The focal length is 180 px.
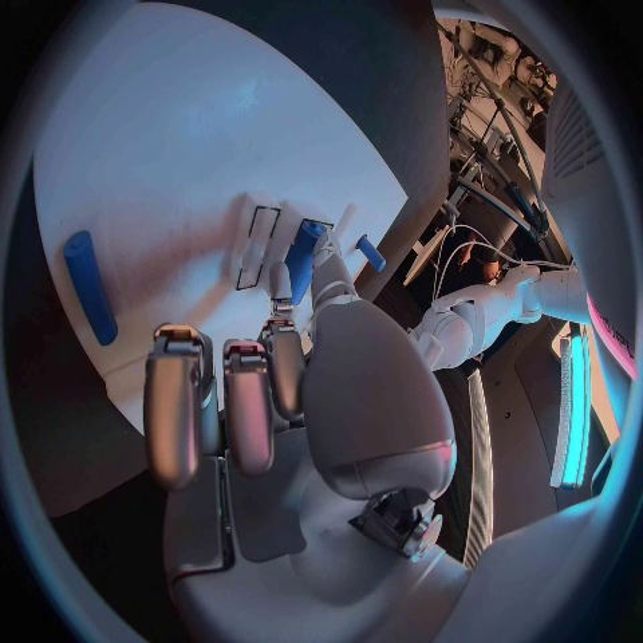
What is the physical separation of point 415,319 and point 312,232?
227.4 centimetres

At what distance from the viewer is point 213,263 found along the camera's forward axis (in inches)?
4.16

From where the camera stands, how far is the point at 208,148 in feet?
0.20

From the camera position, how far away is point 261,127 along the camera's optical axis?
0.231 ft

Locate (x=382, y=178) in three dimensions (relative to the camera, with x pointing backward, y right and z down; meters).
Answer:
(-0.175, 0.075, -0.130)

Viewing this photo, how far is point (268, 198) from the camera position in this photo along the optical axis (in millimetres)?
101

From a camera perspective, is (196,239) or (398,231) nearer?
(196,239)

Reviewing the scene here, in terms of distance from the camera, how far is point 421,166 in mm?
222

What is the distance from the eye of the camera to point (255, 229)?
102 mm

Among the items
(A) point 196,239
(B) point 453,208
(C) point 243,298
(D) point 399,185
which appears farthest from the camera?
(B) point 453,208

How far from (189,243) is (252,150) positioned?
0.05 m

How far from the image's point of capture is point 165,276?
8.3 centimetres

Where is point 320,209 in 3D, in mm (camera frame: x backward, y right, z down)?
(-145, 3, -77)

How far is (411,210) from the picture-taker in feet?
1.07

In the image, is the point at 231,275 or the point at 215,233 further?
the point at 231,275

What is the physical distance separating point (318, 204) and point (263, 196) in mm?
55

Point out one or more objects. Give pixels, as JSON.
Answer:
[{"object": "longer blue bar", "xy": [89, 284]}]
